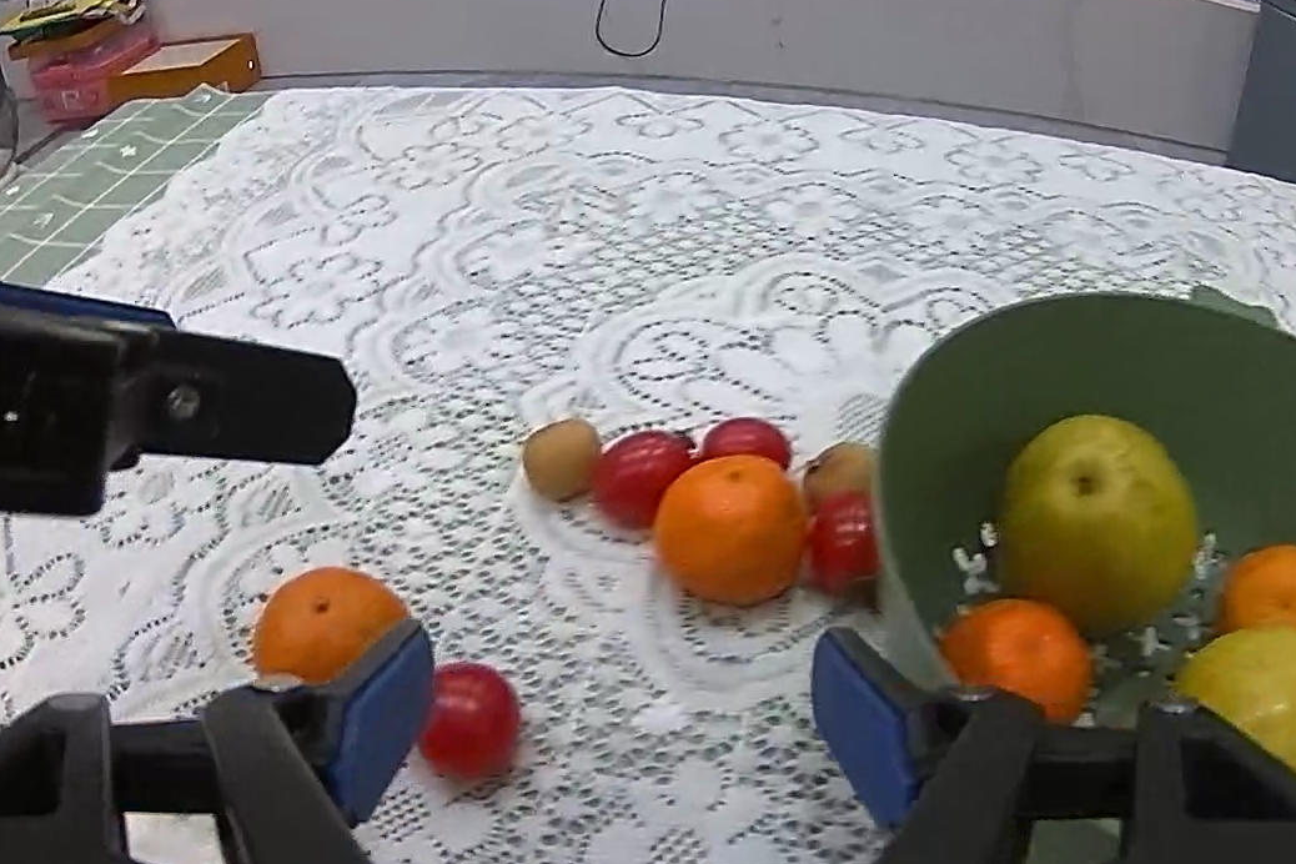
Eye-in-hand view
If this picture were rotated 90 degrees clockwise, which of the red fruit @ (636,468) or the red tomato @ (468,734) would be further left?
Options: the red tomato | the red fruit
the red tomato
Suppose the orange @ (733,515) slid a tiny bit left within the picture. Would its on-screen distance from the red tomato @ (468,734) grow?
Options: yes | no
no
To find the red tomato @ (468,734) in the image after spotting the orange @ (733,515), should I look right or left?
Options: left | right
left
